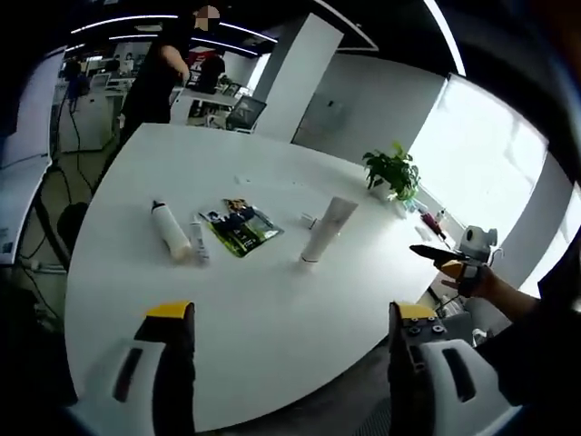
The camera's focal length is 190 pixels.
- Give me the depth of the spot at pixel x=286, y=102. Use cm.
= 261
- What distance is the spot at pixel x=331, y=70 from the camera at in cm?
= 305
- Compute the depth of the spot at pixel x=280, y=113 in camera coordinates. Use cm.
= 272
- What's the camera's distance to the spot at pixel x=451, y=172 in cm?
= 177
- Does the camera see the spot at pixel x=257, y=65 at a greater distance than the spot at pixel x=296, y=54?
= yes
